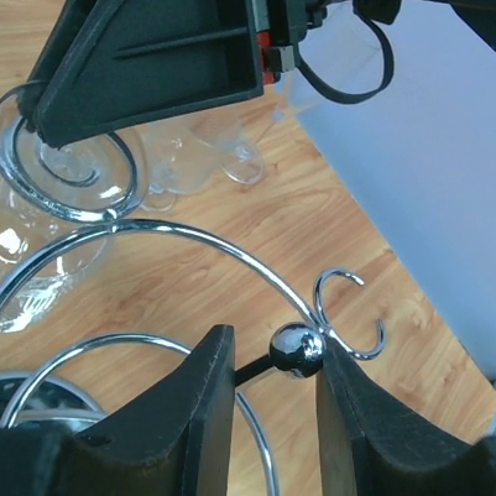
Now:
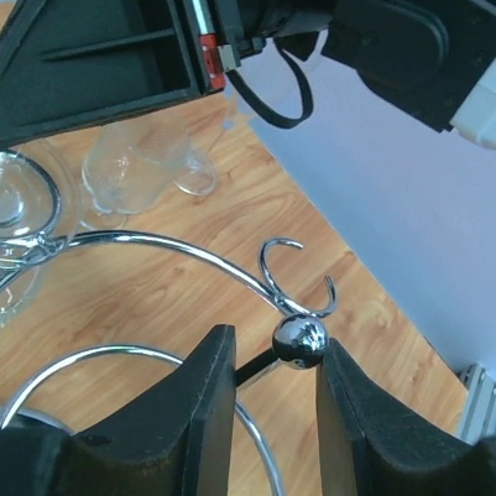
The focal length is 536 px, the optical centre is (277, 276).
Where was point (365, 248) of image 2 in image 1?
[403, 249]
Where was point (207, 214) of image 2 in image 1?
[251, 202]
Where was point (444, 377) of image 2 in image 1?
[477, 382]
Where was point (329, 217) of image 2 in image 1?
[371, 215]
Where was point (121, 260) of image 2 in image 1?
[166, 241]
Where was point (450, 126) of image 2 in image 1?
moved
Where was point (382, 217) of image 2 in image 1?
[424, 218]
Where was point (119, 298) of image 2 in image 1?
[163, 273]
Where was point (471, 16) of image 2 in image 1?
moved
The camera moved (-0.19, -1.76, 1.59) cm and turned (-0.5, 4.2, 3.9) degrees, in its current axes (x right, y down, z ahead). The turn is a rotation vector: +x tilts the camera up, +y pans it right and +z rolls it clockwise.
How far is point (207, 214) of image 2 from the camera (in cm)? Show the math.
Same point in image 1: (251, 202)
Lens distortion: small
With the camera's turn undone = (251, 202) rotated by (0.5, -4.2, -3.9) degrees = (206, 200)
Parallax in y = 200 - 214 = -14 px
Pixels from centre = 200 - 276 = -76 px
Depth = (focal length · move down - pixels from centre · move ahead) / parallax = (536 · (-1.76) - (-76) · 1.59) / (-14) = (-943.36 - (-120.84)) / (-14) = -822.52 / (-14) = 58.8 cm
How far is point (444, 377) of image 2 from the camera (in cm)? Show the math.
Same point in image 1: (477, 382)
Lens distortion: small
With the camera's turn undone = (477, 382) rotated by (0.5, -4.2, -3.9) degrees = (439, 362)
Parallax in y = 362 - 377 = -15 px
Pixels from centre = 362 - 276 = 86 px
Depth = (focal length · move down - pixels from centre · move ahead) / parallax = (536 · (-1.76) - 86 · 1.59) / (-15) = (-943.36 - 136.74) / (-15) = -1080.1 / (-15) = 72.0 cm
